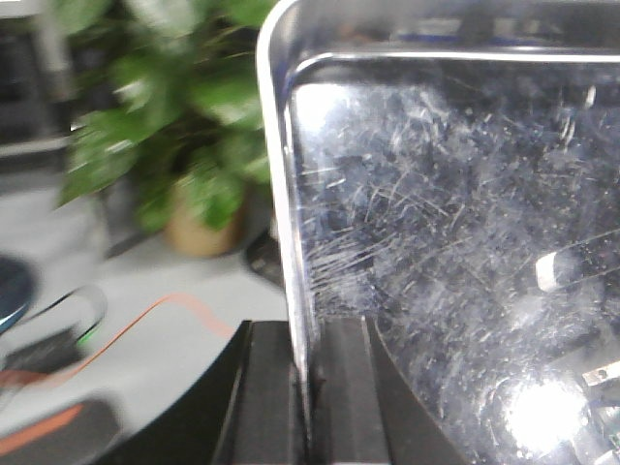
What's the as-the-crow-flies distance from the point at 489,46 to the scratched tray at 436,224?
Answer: about 0.079 metres
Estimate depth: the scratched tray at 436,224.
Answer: about 0.172 metres
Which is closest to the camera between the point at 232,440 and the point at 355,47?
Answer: the point at 232,440
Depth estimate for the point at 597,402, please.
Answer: about 0.173 metres
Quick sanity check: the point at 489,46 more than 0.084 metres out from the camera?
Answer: yes
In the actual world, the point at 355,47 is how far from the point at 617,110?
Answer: about 0.107 metres
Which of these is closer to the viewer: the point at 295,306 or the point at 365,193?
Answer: the point at 295,306
